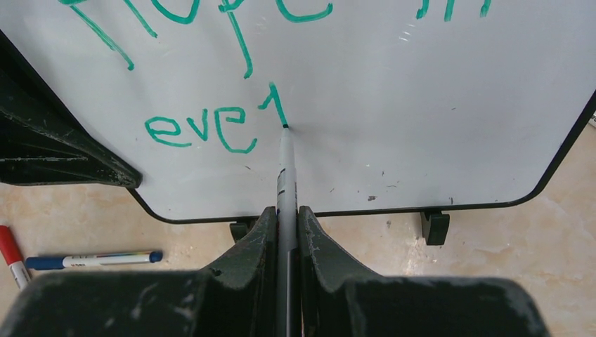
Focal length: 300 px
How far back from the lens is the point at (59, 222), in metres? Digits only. 0.305
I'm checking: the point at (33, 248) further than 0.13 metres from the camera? Yes
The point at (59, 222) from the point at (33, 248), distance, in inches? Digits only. 1.6
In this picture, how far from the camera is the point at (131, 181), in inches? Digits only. 8.5
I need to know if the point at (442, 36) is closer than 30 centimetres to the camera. Yes
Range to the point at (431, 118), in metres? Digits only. 0.174
